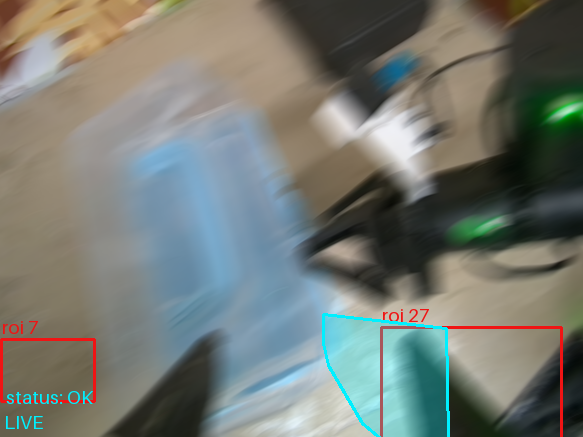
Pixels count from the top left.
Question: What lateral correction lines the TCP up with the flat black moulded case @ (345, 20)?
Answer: About 1.7 inches right, I think.

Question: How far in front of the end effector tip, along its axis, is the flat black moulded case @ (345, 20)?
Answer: Still 13.8 inches.

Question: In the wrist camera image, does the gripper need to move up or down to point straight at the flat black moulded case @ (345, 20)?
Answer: Up.

